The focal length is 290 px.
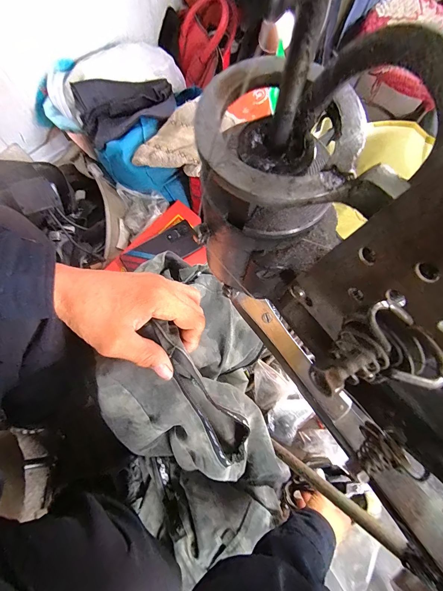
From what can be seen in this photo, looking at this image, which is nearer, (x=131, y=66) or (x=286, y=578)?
(x=286, y=578)

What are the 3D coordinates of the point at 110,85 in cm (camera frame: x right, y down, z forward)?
(-22.3, -42.1, 58.2)

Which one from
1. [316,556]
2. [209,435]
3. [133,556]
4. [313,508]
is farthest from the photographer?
[313,508]

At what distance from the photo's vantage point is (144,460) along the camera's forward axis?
554 mm

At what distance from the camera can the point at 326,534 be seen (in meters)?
0.401

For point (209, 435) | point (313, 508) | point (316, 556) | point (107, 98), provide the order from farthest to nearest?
point (107, 98)
point (313, 508)
point (316, 556)
point (209, 435)

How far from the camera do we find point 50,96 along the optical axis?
602mm

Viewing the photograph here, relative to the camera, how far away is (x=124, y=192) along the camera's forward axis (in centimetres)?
62.1

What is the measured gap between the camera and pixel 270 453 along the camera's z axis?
1.394 ft

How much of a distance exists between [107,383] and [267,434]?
235 millimetres

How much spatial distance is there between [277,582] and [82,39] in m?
1.016

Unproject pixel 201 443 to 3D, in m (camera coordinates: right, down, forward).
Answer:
(-0.020, 0.155, 0.304)

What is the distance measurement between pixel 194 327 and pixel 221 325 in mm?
89

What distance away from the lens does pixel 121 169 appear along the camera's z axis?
589mm

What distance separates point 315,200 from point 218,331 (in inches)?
10.81

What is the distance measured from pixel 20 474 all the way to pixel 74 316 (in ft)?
1.149

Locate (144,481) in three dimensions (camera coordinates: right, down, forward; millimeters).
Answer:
(-144, 349, 547)

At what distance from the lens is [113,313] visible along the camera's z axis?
0.242 metres

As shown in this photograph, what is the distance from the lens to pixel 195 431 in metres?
0.297

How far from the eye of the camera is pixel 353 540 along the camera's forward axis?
1.789ft

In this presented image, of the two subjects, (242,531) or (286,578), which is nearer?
(286,578)

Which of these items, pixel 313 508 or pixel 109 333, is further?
pixel 313 508

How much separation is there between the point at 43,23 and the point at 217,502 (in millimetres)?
939
